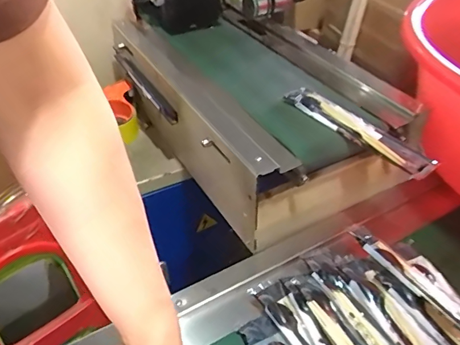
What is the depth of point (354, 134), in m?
0.585
